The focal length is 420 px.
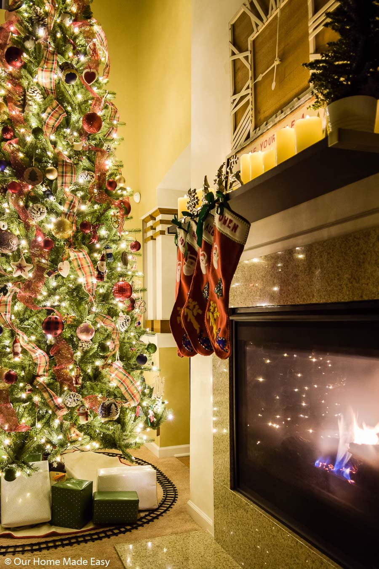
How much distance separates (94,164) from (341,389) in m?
1.88

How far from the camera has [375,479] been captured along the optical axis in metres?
1.25

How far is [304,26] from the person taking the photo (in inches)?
63.3

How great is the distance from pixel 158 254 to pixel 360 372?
300 cm

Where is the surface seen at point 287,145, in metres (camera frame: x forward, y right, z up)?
(1.44, 0.33, 0.47)

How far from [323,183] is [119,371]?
1.57 m

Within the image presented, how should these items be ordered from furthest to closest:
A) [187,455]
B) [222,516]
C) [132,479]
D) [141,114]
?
[141,114] → [187,455] → [132,479] → [222,516]

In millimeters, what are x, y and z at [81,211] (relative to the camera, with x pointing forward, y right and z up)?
(2422, -619, 419)

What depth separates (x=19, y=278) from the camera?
7.41 feet

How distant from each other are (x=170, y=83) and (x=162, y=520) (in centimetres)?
324

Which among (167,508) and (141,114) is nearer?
(167,508)

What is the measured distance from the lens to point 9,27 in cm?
237

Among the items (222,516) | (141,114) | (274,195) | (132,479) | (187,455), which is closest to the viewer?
(274,195)

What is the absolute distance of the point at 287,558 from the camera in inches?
61.0

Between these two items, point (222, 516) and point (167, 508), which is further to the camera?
point (167, 508)

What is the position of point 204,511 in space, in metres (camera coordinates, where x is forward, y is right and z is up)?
(2.38, 0.08, -1.28)

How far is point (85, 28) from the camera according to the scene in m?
2.48

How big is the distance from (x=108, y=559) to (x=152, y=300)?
8.45 ft

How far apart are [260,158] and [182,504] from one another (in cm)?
221

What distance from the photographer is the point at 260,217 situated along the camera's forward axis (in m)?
1.82

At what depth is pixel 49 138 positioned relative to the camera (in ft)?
7.80

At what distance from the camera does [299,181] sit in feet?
4.33

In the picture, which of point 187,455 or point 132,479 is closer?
point 132,479
